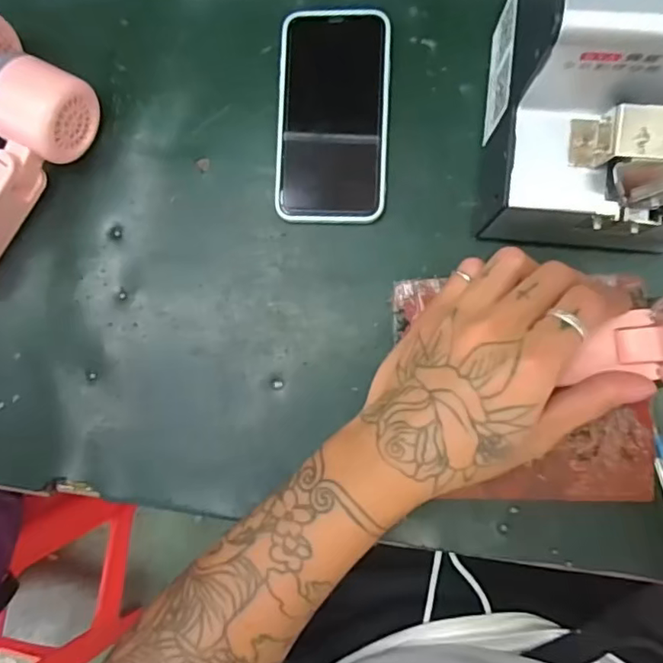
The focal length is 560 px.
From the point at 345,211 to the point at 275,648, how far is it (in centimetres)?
27.0

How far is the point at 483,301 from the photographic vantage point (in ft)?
0.959

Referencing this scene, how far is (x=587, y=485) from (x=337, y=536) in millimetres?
148

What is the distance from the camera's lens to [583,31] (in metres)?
0.245

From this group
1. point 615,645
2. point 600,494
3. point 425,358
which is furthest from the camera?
point 615,645

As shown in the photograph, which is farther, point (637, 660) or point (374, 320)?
point (637, 660)

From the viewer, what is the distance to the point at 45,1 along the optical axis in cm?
39.2

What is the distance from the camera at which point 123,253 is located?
0.393 metres

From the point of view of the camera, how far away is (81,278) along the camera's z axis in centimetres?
39.2

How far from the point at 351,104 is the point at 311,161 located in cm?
4.7

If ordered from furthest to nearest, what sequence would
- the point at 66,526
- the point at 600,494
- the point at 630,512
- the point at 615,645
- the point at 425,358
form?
1. the point at 66,526
2. the point at 615,645
3. the point at 630,512
4. the point at 600,494
5. the point at 425,358

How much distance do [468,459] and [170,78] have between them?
32.7cm

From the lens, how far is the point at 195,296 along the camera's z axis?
1.285 feet

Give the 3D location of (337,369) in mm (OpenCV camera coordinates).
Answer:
(3, 25, 384)

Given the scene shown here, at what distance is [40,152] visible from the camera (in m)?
0.361

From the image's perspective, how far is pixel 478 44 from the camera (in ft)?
1.271

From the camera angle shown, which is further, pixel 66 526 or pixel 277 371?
pixel 66 526

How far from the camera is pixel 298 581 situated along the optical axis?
30.1 cm

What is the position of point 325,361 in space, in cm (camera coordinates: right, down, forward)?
(-0.4, 2.0, 38.5)

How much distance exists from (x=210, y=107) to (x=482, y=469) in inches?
11.79

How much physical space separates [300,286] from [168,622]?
8.63 inches

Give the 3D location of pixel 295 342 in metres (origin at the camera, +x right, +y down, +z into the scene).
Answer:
(-0.025, 0.007, 0.387)

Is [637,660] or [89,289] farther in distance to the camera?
[637,660]
